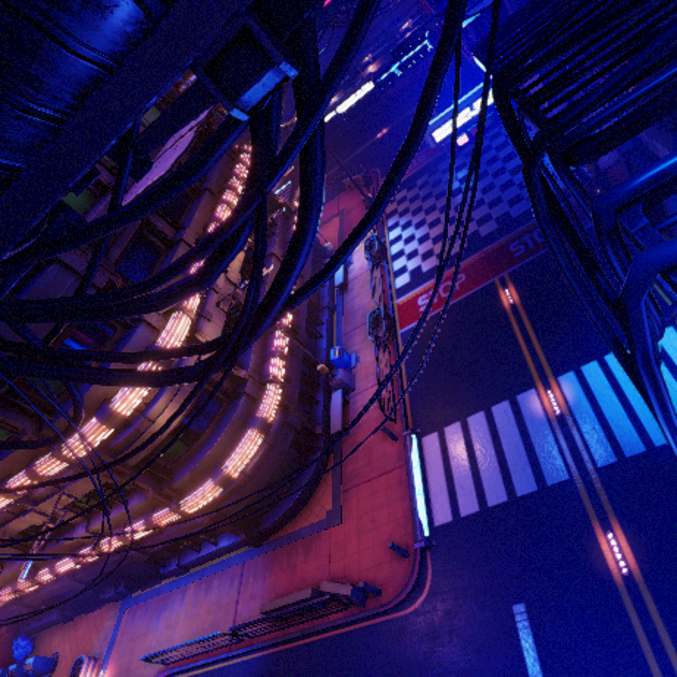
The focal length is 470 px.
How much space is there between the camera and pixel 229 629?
17415mm

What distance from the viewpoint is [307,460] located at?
69.5 feet

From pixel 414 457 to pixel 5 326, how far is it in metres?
14.1

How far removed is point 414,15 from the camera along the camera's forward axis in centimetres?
4792

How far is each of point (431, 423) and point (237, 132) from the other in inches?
666

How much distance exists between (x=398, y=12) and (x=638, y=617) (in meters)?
50.5

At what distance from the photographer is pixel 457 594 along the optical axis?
14.1 meters

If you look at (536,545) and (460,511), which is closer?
(536,545)

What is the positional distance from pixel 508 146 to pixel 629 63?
96.6ft

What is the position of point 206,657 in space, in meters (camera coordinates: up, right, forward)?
(-12.91, -5.28, 19.02)

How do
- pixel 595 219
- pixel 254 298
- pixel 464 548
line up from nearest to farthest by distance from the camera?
1. pixel 595 219
2. pixel 254 298
3. pixel 464 548

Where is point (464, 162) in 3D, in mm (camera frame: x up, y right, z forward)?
(11643, 8468, 31033)

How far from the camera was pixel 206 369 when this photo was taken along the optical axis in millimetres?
5174

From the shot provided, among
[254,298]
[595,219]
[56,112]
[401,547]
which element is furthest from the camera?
[401,547]

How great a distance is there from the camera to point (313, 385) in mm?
24393

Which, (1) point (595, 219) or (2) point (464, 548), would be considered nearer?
(1) point (595, 219)

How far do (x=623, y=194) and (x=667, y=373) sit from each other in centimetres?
1506

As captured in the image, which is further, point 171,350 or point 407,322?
point 407,322

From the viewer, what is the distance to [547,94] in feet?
10.2

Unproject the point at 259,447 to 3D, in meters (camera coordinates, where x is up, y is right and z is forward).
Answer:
(-4.48, -3.18, 19.39)

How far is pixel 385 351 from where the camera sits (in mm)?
23082

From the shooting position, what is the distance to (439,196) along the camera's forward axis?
3042cm

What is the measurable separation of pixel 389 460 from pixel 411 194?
20.9 meters
